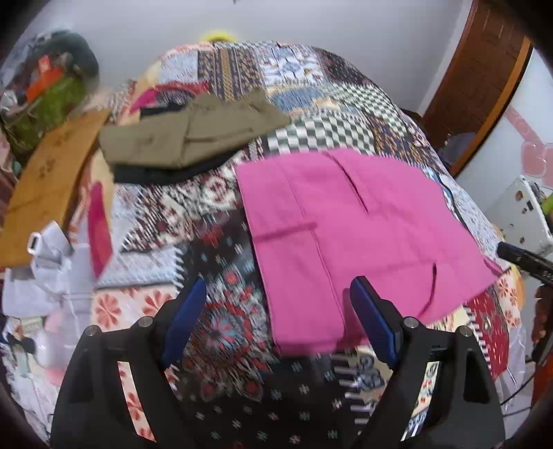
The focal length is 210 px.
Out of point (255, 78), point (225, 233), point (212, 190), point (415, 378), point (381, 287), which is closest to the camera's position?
point (415, 378)

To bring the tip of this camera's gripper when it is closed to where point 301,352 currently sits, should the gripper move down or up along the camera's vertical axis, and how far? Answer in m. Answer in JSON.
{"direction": "down", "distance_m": 0.048}

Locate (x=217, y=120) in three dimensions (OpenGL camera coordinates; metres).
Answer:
(-0.111, 0.190, -0.351)

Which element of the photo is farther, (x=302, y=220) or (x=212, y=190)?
(x=212, y=190)

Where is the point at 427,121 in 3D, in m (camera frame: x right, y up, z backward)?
(1.640, 1.111, -1.711)

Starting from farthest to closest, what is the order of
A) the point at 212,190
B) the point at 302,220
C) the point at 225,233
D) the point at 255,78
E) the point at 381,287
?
the point at 255,78
the point at 212,190
the point at 225,233
the point at 302,220
the point at 381,287

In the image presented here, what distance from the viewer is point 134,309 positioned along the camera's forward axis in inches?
7.11

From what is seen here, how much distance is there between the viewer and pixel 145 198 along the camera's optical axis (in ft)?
0.929

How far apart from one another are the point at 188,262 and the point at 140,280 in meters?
0.066

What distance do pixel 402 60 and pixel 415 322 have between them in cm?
220.3

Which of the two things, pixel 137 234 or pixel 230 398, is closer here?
pixel 230 398

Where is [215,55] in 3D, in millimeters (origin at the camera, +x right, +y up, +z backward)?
(-198, 528, -498)

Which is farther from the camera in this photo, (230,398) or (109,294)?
(109,294)

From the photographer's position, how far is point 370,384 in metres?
0.097

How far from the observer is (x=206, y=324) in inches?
5.50

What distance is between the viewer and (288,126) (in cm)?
29.8

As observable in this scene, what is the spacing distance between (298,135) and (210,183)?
0.145 metres

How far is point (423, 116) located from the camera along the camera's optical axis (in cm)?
174.6

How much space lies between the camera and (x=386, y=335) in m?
0.067

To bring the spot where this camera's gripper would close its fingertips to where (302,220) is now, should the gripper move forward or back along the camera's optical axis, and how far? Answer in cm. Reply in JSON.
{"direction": "forward", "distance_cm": 3.6}

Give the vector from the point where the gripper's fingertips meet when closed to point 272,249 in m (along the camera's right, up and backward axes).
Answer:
(-0.003, 0.016, -0.023)

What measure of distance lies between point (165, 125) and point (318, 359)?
43.1 cm

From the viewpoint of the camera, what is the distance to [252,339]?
0.127 m

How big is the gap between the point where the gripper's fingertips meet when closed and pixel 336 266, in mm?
43

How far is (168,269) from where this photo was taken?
0.212m

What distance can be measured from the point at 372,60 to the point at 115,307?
2.079m

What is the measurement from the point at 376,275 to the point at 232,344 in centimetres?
11.1
